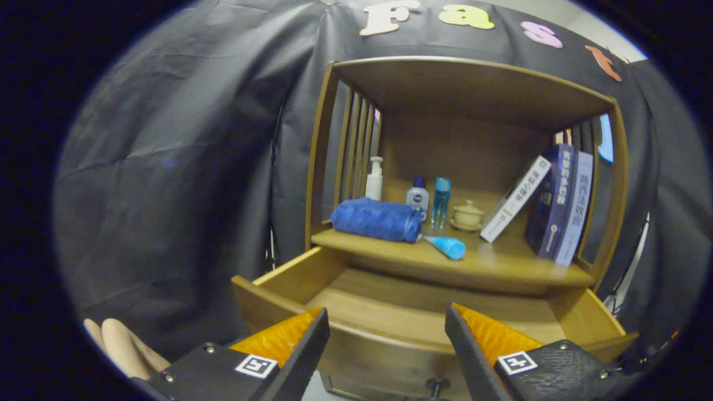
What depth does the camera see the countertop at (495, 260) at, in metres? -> ~0.319 metres.
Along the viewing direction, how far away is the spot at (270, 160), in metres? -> ~0.775 metres.
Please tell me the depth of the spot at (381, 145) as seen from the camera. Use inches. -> ~27.1 inches.
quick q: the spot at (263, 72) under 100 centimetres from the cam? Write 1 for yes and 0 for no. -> 1
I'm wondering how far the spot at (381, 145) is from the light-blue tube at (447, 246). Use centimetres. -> ~46.3 centimetres.
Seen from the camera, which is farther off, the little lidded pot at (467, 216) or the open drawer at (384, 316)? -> The little lidded pot.
